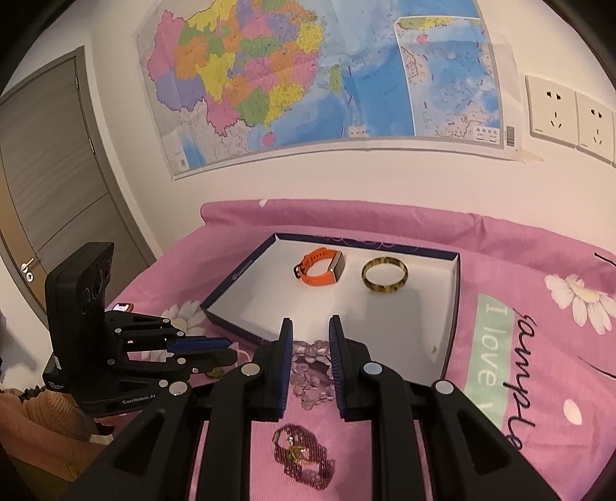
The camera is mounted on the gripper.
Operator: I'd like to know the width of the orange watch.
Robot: roughly 7.3 centimeters
